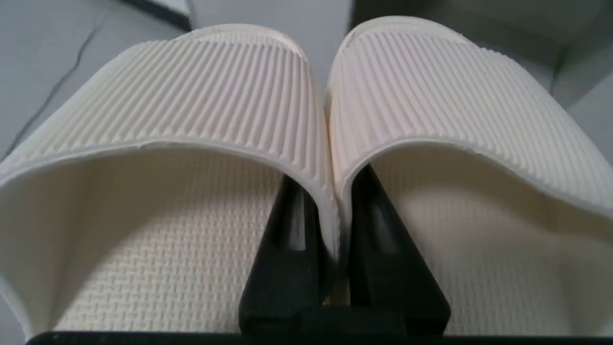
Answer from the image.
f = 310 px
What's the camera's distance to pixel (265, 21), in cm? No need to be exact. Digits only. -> 48
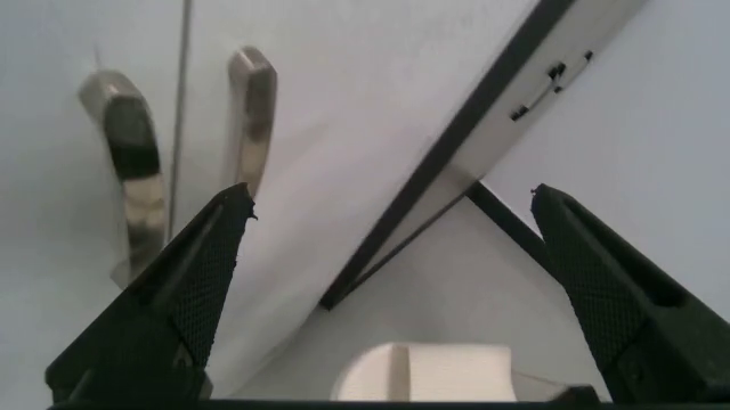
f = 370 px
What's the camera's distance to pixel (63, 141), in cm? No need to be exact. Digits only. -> 12
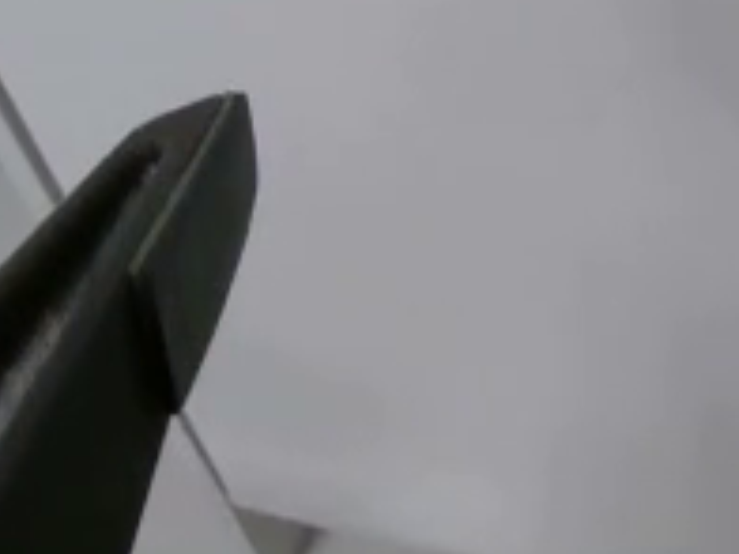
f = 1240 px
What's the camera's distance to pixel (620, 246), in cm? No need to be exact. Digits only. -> 37
